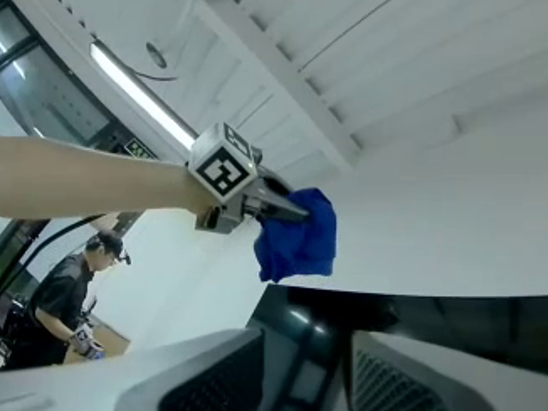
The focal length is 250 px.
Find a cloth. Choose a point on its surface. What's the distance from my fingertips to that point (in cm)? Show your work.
Where the fingertips would meet: at (294, 329), depth: about 10.7 cm
Cloth: at (296, 233), depth: about 40.9 cm
Forward = object depth - fingertip depth = 40.9 - 10.7 = 30.2 cm
Right of the fingertips: about -1.5 cm
Down from the fingertips: about -1.4 cm
Distance = sqrt(forward^2 + right^2 + down^2) = sqrt(30.2^2 + (-1.5)^2 + (-1.4)^2) = 30.3 cm
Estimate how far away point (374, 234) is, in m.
1.157
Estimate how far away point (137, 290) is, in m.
2.033
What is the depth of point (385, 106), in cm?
137.3
